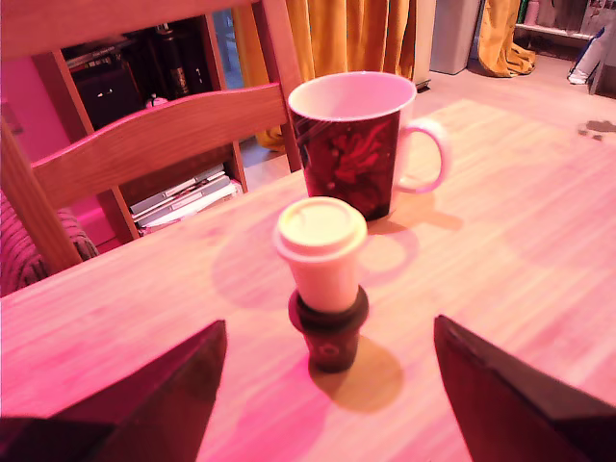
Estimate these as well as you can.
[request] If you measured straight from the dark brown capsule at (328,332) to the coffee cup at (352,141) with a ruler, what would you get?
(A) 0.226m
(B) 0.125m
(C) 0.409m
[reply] B
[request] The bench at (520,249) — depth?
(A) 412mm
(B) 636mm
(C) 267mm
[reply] C
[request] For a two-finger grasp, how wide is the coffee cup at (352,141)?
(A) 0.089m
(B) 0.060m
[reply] A
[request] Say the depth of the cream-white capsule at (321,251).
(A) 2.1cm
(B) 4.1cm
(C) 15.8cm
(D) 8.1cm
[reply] C
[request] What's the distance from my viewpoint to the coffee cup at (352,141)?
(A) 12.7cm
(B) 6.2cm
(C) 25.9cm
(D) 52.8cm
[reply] C
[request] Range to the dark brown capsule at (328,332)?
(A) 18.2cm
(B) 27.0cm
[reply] A
